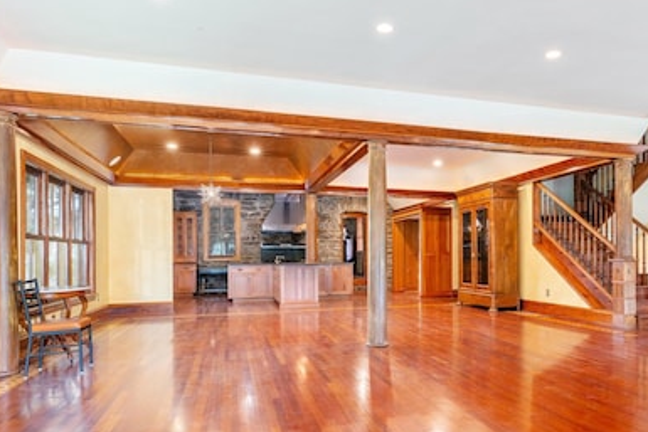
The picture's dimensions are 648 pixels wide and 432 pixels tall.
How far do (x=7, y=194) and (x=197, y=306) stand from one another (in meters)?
5.94

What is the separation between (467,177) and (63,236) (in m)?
7.24

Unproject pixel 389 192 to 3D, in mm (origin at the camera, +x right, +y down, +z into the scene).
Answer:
(1538, -513, 10752)

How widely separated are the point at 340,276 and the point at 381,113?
7.25 m

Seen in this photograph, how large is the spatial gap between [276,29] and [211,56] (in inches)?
35.7

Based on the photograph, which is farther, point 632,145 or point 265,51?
point 632,145

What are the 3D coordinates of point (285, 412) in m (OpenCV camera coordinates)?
(-0.25, 1.35, 3.25)

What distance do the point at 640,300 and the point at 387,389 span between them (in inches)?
209

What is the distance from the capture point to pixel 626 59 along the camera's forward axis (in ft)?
14.2

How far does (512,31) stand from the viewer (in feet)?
13.0

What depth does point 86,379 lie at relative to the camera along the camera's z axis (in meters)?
4.54

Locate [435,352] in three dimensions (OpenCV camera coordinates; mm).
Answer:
(1248, 1525, 5074)

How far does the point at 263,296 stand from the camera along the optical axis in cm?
1148

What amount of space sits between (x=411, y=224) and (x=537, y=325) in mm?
6928

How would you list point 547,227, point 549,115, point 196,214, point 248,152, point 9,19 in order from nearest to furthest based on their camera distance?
point 9,19
point 549,115
point 547,227
point 248,152
point 196,214

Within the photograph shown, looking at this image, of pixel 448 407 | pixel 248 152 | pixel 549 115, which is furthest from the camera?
pixel 248 152

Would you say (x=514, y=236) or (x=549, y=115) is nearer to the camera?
(x=549, y=115)

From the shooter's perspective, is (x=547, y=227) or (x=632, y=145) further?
(x=547, y=227)

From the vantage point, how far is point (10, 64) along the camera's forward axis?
16.4ft

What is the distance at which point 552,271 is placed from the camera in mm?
7792

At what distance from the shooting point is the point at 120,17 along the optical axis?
4.23 metres

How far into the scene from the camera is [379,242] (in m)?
5.81

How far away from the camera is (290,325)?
24.5ft
